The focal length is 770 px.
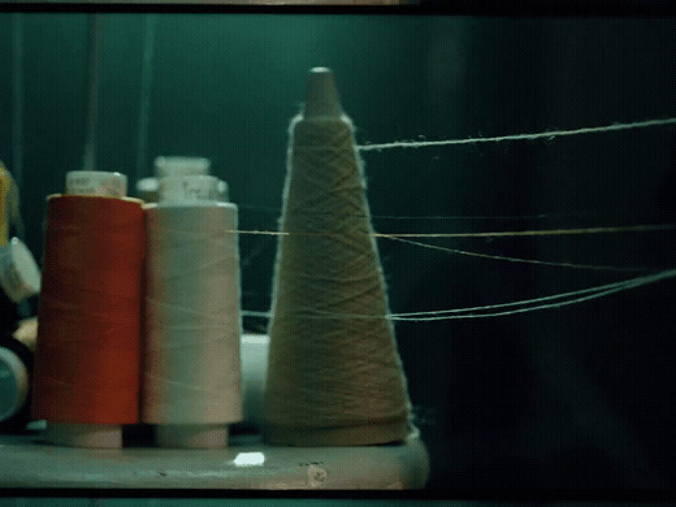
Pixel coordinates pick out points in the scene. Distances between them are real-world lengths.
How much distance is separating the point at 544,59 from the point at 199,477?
1.21 ft

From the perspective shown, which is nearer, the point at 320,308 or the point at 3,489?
the point at 3,489

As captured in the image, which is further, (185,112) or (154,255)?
(185,112)

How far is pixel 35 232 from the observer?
670 millimetres

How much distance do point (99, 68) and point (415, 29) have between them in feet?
0.94

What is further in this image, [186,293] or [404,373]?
[404,373]

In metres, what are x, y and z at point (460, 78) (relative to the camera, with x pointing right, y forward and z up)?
(0.10, 0.61, 0.14)

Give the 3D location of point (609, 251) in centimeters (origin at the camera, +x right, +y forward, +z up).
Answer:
(17, 49, 0)

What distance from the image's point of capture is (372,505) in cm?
51

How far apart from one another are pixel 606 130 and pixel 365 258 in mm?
170

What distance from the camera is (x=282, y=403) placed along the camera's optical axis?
50 centimetres

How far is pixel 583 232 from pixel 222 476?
267mm

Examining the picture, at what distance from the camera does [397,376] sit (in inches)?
20.3

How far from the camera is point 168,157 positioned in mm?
650

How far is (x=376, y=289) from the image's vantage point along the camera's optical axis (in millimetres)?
510

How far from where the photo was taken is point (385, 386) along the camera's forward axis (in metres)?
0.50

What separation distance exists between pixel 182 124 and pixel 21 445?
0.30 m

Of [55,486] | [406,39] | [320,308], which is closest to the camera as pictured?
[55,486]

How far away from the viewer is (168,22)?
0.60 metres

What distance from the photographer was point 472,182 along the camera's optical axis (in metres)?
0.51

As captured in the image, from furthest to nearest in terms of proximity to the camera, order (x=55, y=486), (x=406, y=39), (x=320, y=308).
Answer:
(x=406, y=39) → (x=320, y=308) → (x=55, y=486)

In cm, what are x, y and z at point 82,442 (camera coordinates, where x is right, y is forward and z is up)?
(-15, 46, -11)

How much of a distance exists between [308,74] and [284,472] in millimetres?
252
